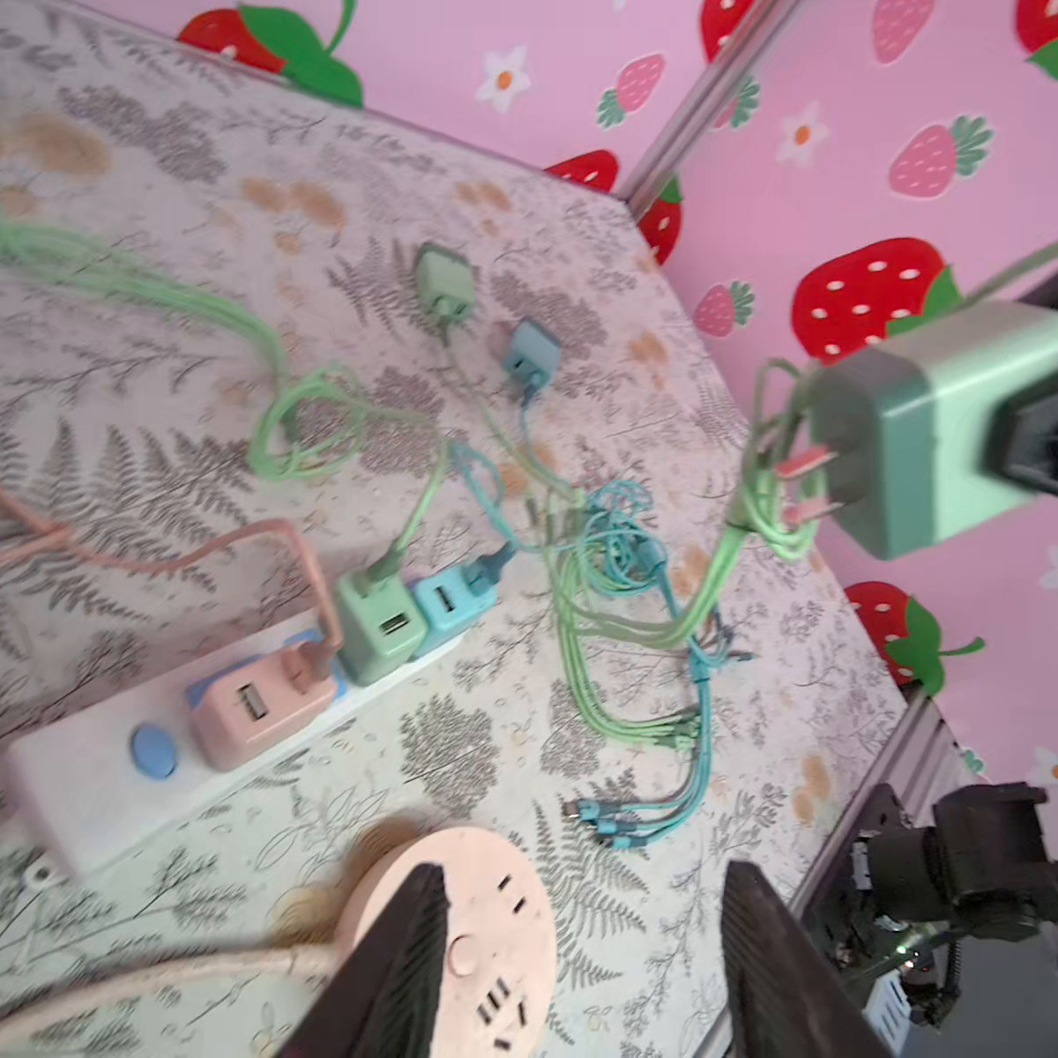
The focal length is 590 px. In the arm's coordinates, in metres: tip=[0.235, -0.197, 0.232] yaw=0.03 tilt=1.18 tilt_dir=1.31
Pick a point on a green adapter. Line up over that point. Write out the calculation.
Green adapter: pixel (374, 629)
Going straight down, the gripper lands at: (275, 971)
Error right in the image ≈ -0.007 m (measured parallel to the ground, though from here the point appears right of the landing spot)
Error up in the image ≈ 0.111 m
Image right, in the arm's axes = (cos(yaw), sin(yaw)) = (cos(0.03), sin(0.03)) = (1.000, 0.030)
Image up, in the arm's axes = (-sin(yaw), cos(yaw)) = (-0.030, 1.000)
Move = error right × image right + error up × image up = -0.007 × (1.000, 0.030) + 0.111 × (-0.030, 1.000) = (-0.010, 0.111) m
New position = tip + move = (0.235, -0.197) + (-0.010, 0.111) = (0.225, -0.086) m
Distance to move = √((-0.010)² + 0.111²) = 0.111 m
Lined up before moving (within 0.02 m)? 0.111 ≥ 0.02, so no
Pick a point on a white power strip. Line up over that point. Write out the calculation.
White power strip: pixel (76, 796)
Going straight down, the gripper lands at: (275, 971)
Error right in the image ≈ -0.083 m
Error up in the image ≈ 0.046 m
Image right, in the arm's axes = (cos(yaw), sin(yaw)) = (cos(0.03), sin(0.03)) = (1.000, 0.030)
Image up, in the arm's axes = (-sin(yaw), cos(yaw)) = (-0.030, 1.000)
Move = error right × image right + error up × image up = -0.083 × (1.000, 0.030) + 0.046 × (-0.030, 1.000) = (-0.084, 0.044) m
New position = tip + move = (0.235, -0.197) + (-0.084, 0.044) = (0.151, -0.153) m
Distance to move = √((-0.084)² + 0.044²) = 0.095 m
Lined up before moving (within 0.02 m)? 0.095 ≥ 0.02, so no
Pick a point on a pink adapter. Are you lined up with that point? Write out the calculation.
Pink adapter: pixel (251, 709)
Going straight down, the gripper lands at: (275, 971)
Error right in the image ≈ -0.042 m
Error up in the image ≈ 0.070 m
Image right, in the arm's axes = (cos(yaw), sin(yaw)) = (cos(0.03), sin(0.03)) = (1.000, 0.030)
Image up, in the arm's axes = (-sin(yaw), cos(yaw)) = (-0.030, 1.000)
Move = error right × image right + error up × image up = -0.042 × (1.000, 0.030) + 0.070 × (-0.030, 1.000) = (-0.044, 0.069) m
New position = tip + move = (0.235, -0.197) + (-0.044, 0.069) = (0.191, -0.128) m
Distance to move = √((-0.044)² + 0.069²) = 0.082 m
Lined up (within 0.02 m)? 0.082 ≥ 0.02, so no
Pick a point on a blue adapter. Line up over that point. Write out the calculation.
Blue adapter: pixel (448, 604)
Going straight down, the gripper lands at: (275, 971)
Error right in the image ≈ 0.026 m
Error up in the image ≈ 0.135 m
Image right, in the arm's axes = (cos(yaw), sin(yaw)) = (cos(0.03), sin(0.03)) = (1.000, 0.030)
Image up, in the arm's axes = (-sin(yaw), cos(yaw)) = (-0.030, 1.000)
Move = error right × image right + error up × image up = 0.026 × (1.000, 0.030) + 0.135 × (-0.030, 1.000) = (0.022, 0.136) m
New position = tip + move = (0.235, -0.197) + (0.022, 0.136) = (0.257, -0.061) m
Distance to move = √(0.022² + 0.136²) = 0.138 m
Lined up before moving (within 0.02 m)? 0.138 ≥ 0.02, so no
